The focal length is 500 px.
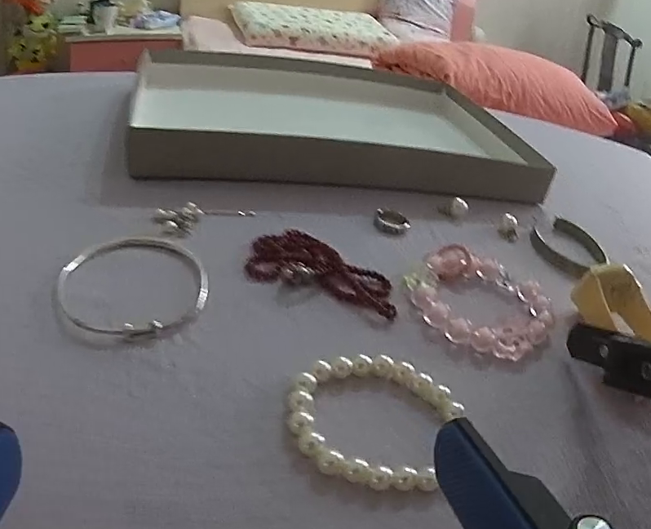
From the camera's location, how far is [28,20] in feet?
5.348

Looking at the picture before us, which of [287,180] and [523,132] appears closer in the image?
[287,180]

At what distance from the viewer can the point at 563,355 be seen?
0.249 metres

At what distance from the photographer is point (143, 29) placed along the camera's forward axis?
175.9 centimetres

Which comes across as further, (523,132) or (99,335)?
(523,132)

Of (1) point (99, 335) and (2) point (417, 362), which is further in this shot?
(2) point (417, 362)

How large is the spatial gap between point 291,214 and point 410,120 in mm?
243

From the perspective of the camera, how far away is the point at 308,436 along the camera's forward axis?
0.172 meters

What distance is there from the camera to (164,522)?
0.449 feet

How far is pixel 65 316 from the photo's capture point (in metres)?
0.195

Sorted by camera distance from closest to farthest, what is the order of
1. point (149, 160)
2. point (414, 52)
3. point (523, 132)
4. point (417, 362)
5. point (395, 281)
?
point (417, 362), point (395, 281), point (149, 160), point (523, 132), point (414, 52)

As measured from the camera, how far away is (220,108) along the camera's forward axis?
40.8 cm

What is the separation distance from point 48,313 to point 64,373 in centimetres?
3.6

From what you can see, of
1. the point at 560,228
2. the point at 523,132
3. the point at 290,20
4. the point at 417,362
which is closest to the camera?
the point at 417,362

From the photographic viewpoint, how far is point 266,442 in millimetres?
171

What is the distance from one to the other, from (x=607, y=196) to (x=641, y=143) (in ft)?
7.289

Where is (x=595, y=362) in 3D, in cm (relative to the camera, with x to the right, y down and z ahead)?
(14.3, 4.8, 23.1)

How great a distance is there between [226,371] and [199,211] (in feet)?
0.370

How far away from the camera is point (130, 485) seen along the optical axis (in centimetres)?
14.4

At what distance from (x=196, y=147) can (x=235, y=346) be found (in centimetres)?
14.3

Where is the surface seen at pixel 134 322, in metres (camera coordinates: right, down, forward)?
(-0.081, 0.025, 0.201)

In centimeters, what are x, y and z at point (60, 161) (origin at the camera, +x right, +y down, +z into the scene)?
(-17.5, -7.2, 29.8)

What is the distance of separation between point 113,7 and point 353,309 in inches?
79.47
